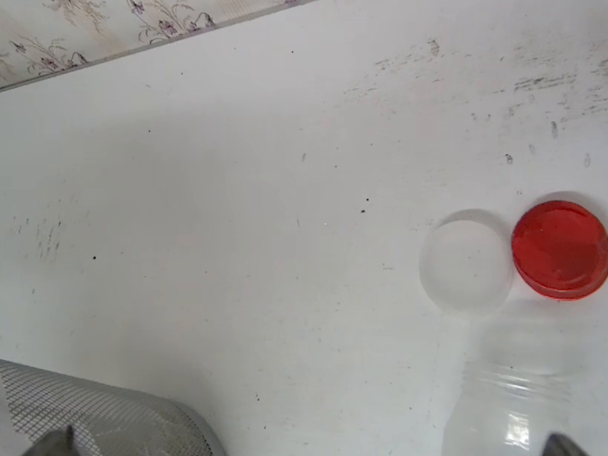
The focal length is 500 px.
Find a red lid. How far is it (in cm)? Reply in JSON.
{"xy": [560, 235], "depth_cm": 34.7}
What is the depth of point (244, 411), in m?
0.411
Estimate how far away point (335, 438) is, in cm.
37.1
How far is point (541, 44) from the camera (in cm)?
42.6
